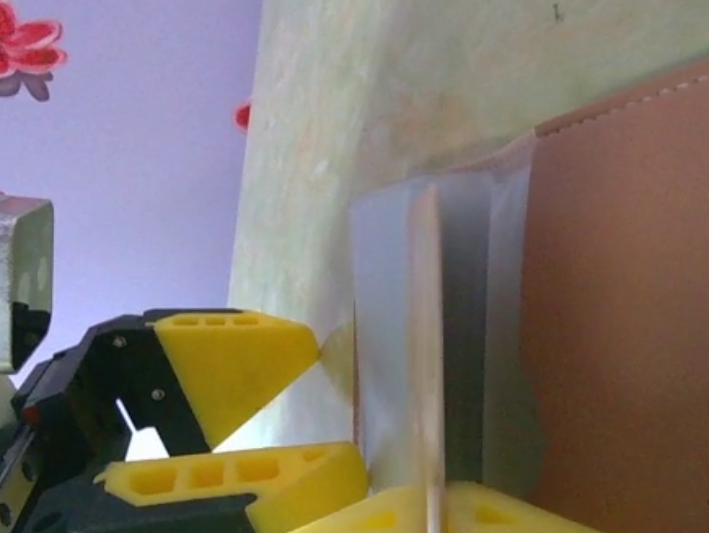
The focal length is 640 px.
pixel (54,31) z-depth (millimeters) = 596
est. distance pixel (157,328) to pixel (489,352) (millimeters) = 164
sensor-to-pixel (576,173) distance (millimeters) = 102
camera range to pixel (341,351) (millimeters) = 236
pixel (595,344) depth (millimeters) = 93
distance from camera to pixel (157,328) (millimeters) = 253
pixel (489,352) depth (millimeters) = 124
